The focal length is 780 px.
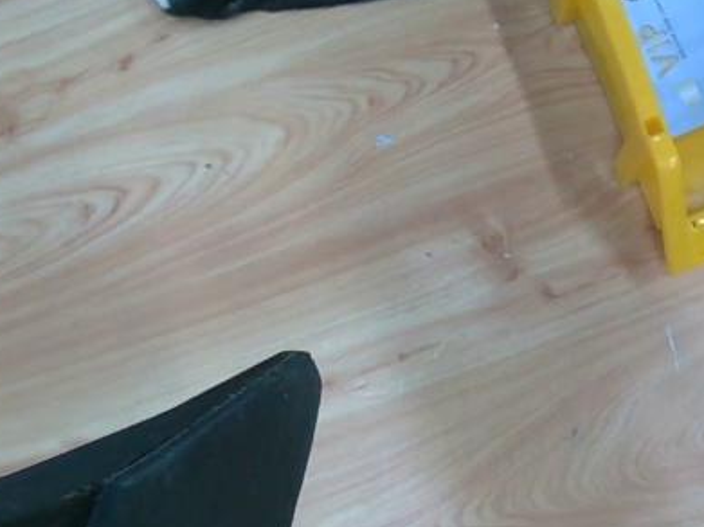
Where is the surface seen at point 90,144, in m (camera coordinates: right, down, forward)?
(-0.124, -0.058, 0.418)

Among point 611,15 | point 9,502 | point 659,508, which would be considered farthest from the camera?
point 659,508

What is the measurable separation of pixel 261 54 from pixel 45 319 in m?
0.165

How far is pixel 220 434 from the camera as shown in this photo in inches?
4.84

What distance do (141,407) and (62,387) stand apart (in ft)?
0.127

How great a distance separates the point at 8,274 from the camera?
41.4cm

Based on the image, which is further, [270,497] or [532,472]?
[532,472]

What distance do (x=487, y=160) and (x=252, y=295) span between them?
5.14 inches

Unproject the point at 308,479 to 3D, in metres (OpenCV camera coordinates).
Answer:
(-0.018, 0.101, 0.371)

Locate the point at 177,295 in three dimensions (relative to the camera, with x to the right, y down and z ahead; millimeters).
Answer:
(-80, 16, 397)

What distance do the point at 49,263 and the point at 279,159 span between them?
0.395 ft

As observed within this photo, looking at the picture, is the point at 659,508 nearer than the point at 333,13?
Yes

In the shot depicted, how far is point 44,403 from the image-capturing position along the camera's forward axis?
39.9cm

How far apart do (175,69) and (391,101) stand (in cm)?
10.9

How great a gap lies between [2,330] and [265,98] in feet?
0.546

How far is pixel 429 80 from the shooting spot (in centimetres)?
39.3

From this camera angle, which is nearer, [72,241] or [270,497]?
[270,497]

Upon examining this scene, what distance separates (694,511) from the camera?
13.20 inches

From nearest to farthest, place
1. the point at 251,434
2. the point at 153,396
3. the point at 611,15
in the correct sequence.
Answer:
the point at 251,434 → the point at 611,15 → the point at 153,396

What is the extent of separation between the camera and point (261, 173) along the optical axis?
0.400 metres

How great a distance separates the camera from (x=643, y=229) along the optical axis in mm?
361

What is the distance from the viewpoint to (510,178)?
1.239 ft

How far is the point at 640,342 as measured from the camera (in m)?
0.353
